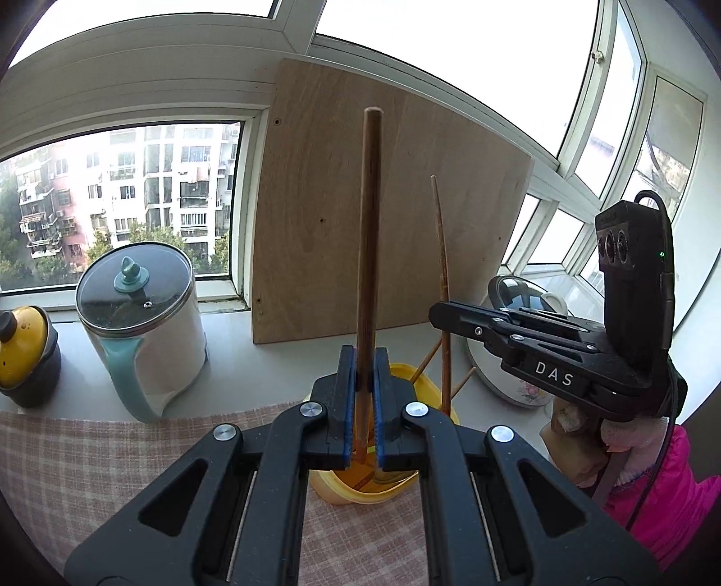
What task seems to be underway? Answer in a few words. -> Handling chopsticks in a container
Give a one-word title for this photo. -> Chopsticks
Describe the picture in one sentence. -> A gripper holds a wooden stick upright over a yellow container on a checked cloth, with a lidded pot, a wooden board and windows behind, while a person in a pink sleeve holds another gripper at the right.
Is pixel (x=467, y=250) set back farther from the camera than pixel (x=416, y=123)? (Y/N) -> Y
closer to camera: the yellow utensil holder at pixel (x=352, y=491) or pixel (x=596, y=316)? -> The yellow utensil holder at pixel (x=352, y=491).
